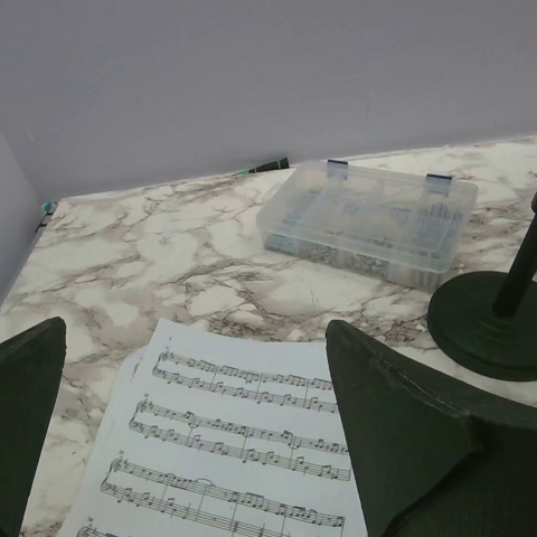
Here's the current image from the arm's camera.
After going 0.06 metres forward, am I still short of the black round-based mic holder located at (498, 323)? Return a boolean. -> true
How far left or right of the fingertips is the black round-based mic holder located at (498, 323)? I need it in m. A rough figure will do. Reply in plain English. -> Approximately 0.24 metres right.
